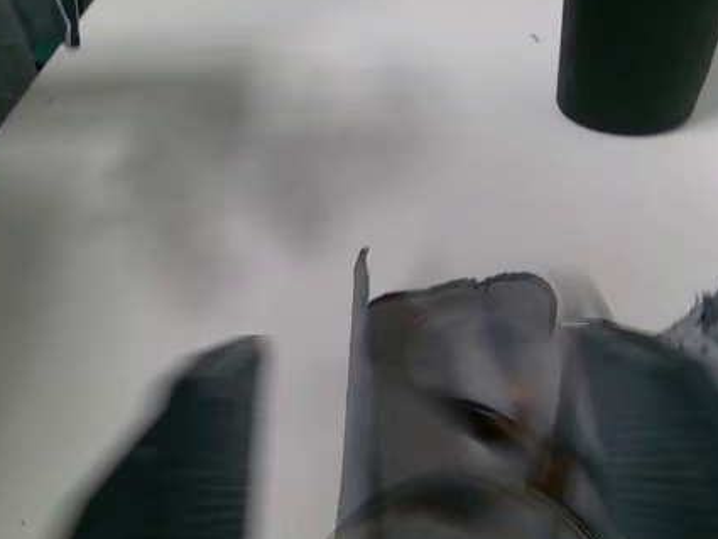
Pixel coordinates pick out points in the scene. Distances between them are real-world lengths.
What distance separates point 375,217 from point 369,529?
0.133 metres

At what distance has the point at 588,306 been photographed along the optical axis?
0.205 m

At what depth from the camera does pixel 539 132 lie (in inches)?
11.43

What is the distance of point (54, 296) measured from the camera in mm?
226

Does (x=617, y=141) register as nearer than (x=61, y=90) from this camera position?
Yes

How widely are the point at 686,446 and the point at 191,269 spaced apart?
0.186m

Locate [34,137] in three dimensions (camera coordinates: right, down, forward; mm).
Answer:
(-154, -63, 320)

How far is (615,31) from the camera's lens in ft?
0.898

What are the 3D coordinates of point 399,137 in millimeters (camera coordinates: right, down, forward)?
(18, -57, 293)

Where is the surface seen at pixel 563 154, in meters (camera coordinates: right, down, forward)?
(0.084, -0.047, 0.276)

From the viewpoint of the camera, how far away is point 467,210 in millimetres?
248

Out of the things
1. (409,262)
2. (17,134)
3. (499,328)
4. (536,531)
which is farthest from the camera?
(17,134)

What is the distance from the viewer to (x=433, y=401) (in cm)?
16.1

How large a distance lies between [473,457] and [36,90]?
326mm

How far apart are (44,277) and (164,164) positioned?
7.7 centimetres

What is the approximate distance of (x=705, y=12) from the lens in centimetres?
26.0

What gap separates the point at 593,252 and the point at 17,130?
10.69 inches

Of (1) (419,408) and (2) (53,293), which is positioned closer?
(1) (419,408)

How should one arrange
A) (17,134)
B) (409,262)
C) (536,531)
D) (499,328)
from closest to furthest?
(536,531)
(499,328)
(409,262)
(17,134)

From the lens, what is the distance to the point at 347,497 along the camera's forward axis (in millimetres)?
155

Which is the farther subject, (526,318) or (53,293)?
(53,293)

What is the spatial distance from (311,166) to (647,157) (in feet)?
0.443

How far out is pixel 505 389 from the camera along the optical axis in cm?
15.7
